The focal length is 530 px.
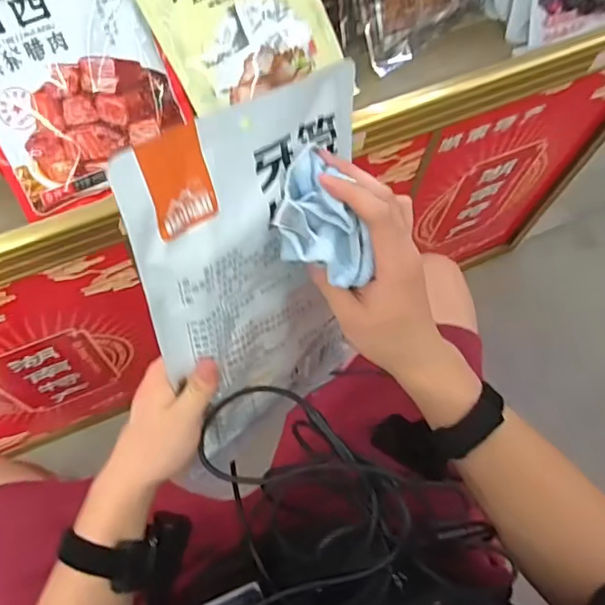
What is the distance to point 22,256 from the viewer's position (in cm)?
58.7

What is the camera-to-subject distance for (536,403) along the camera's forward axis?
1643 mm

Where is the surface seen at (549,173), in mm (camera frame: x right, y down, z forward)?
(479, -256, 1104)

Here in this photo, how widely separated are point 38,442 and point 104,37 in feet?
2.893

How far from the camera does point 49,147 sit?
1.770ft

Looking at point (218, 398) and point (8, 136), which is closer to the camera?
point (218, 398)

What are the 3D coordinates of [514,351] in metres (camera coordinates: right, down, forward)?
(0.626, 0.147, 1.686)

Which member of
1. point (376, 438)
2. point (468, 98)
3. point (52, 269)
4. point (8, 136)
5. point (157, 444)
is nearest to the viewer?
point (157, 444)

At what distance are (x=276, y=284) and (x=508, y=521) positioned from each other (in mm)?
262

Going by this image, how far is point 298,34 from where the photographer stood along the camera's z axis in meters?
0.614

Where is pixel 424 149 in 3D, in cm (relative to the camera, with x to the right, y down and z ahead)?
(17.4, -22.8, 80.3)

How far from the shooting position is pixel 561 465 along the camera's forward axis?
437 mm

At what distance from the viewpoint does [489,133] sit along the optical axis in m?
0.856

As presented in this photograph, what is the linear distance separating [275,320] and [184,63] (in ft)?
1.061

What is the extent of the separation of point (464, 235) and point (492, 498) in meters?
0.831

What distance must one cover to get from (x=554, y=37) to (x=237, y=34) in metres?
0.405

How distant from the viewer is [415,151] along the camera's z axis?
31.46 inches

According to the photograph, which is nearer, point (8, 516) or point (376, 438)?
point (376, 438)

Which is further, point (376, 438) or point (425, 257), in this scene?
point (425, 257)

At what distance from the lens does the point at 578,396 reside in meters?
1.594

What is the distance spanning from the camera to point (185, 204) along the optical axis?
1.065ft

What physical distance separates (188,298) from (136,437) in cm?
12.8

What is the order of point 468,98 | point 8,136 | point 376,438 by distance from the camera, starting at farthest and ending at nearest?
point 468,98 → point 8,136 → point 376,438
